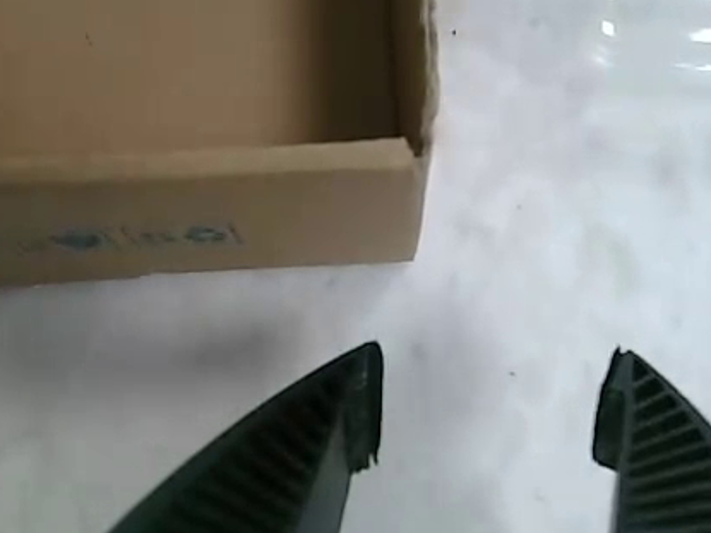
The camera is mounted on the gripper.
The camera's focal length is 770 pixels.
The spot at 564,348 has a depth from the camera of 16.6 centimetres.
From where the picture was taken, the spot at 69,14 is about 19.7 centimetres away.
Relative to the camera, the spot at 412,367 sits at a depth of 16.7 centimetres.
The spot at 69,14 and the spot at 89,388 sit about 9.1 centimetres from each other.
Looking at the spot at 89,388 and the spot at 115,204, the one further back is the spot at 89,388.
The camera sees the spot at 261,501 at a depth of 9.9 centimetres.
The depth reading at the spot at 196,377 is 17.2 centimetres.
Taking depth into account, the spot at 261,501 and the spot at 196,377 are 7.7 centimetres apart.
